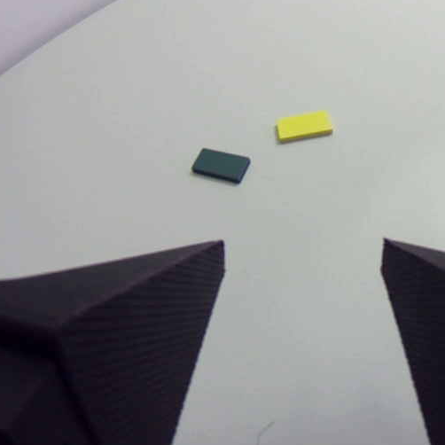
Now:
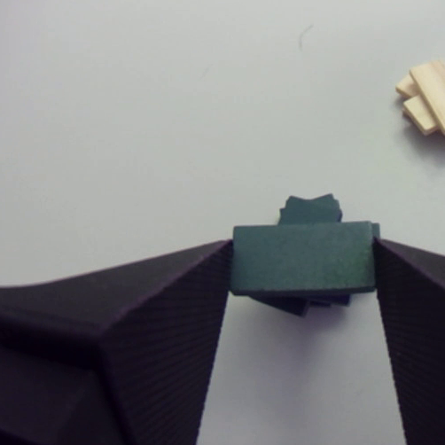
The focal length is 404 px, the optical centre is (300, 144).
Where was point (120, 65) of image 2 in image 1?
hidden
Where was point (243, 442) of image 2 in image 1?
out of view
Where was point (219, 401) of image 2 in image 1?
out of view
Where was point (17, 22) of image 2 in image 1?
out of view
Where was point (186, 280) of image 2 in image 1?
on the gripper
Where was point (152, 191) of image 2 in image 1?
out of view
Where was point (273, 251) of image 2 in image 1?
out of view
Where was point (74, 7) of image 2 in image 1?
[13, 244]
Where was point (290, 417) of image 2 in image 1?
out of view
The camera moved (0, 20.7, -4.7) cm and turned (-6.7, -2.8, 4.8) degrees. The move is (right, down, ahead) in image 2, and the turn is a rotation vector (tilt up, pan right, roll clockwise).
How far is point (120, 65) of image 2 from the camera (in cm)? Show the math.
In image 1: hidden, so can't triangulate
Depth by eye ~ 26.7 cm
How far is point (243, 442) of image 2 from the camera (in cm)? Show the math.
In image 1: out of view, so can't triangulate
Depth by eye ~ 12.8 cm
